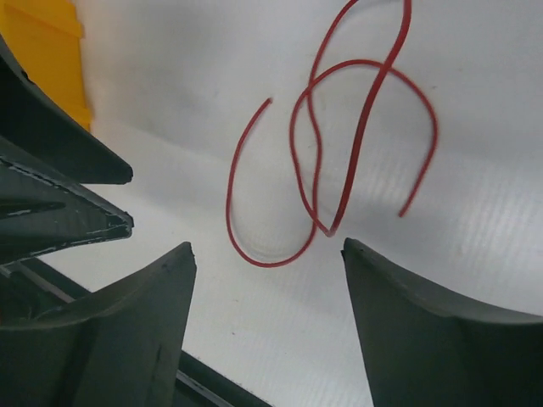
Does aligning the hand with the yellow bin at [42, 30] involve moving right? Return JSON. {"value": false}
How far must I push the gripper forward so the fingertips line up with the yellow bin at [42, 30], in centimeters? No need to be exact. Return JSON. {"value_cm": 24}
